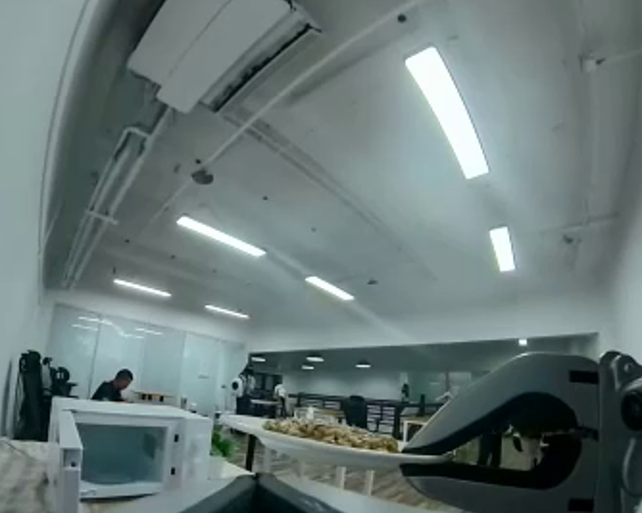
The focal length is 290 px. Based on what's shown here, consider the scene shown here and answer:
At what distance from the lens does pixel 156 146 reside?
295.1 centimetres

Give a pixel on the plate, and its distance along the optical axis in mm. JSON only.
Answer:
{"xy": [335, 452], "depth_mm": 127}

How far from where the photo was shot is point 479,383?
147 mm

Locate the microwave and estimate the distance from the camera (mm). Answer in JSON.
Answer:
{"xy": [118, 450], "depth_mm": 626}

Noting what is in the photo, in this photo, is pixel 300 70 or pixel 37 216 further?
pixel 300 70

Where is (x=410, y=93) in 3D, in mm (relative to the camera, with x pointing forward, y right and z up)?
(2401, 758, 1346)

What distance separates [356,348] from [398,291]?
1.50 metres

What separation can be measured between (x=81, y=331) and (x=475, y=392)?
6178mm

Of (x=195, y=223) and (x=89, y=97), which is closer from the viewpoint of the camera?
(x=89, y=97)

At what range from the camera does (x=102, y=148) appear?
2.66m

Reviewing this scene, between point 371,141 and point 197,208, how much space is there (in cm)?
258.7

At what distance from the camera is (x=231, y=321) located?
587.8cm

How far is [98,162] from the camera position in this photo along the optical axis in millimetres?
2812

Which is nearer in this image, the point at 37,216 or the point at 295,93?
the point at 37,216

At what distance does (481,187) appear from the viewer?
3258 millimetres

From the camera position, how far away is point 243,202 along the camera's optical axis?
158.43 inches

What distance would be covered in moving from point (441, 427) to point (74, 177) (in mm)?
4259

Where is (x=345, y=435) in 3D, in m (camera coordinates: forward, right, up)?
(0.146, 0.018, -0.099)

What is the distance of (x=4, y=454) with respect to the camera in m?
0.44
